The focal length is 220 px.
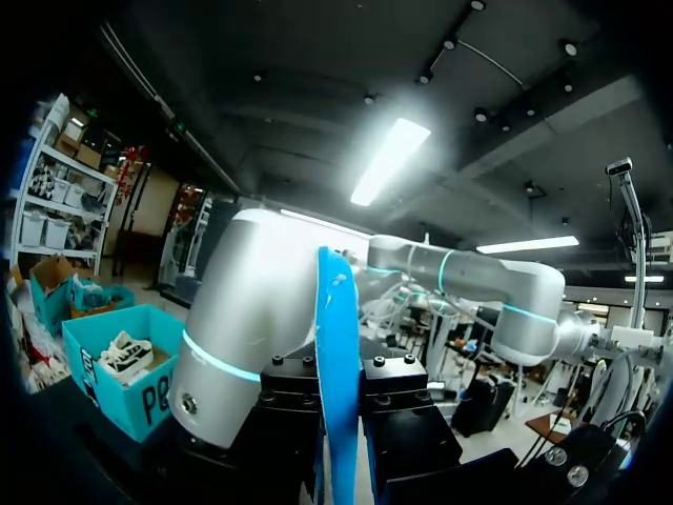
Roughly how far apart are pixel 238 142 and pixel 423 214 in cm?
343.0

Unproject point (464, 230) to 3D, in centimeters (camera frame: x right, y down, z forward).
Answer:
(231.3, -51.4, 375.3)

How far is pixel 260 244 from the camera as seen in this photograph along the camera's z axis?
0.14 meters

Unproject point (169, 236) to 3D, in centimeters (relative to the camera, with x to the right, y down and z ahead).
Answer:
(-339.7, -43.0, 339.7)

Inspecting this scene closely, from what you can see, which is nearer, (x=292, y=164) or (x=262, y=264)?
(x=262, y=264)

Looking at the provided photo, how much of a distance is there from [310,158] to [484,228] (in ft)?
10.51

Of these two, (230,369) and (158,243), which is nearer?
(230,369)

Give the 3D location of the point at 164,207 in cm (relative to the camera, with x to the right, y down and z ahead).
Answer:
(-347.3, -98.2, 323.3)

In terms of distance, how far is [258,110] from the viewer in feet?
7.22

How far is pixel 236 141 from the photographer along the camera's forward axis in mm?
3003

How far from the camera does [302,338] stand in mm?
161

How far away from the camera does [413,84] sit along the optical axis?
143.7cm

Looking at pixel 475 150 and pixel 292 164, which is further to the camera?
pixel 292 164

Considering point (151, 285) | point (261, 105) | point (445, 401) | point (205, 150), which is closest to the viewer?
point (445, 401)

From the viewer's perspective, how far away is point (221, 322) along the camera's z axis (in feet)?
0.41

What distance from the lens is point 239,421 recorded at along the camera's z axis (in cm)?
12.0

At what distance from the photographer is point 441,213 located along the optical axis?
11.334 feet

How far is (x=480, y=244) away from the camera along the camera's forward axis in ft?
13.16

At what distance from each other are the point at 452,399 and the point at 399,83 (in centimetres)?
291.8

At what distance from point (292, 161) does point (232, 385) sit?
3.63 meters

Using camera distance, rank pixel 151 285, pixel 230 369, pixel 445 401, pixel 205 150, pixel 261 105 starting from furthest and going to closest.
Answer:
pixel 151 285
pixel 205 150
pixel 261 105
pixel 445 401
pixel 230 369

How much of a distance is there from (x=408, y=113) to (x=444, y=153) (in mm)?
651

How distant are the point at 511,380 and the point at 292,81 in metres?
3.45
